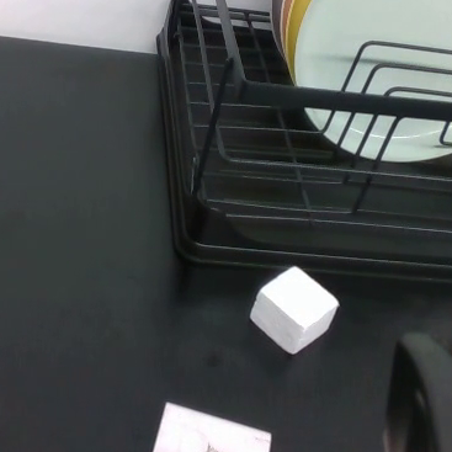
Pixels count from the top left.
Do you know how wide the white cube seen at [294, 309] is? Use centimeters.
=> 4.4
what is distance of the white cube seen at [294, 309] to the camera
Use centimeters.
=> 43.6
